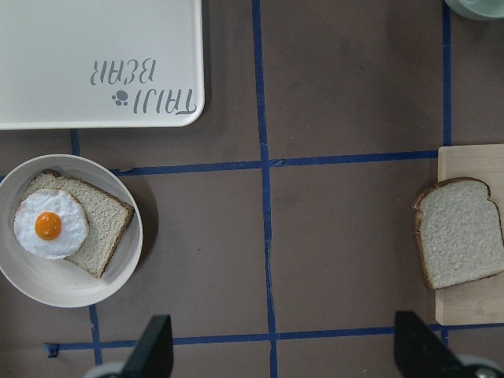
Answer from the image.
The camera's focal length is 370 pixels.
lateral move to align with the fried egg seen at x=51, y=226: Left 0.26 m
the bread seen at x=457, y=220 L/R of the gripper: Right
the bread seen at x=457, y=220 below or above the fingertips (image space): Above
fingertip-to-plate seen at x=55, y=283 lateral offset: Left 0.28 m
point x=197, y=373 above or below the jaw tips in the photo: Below
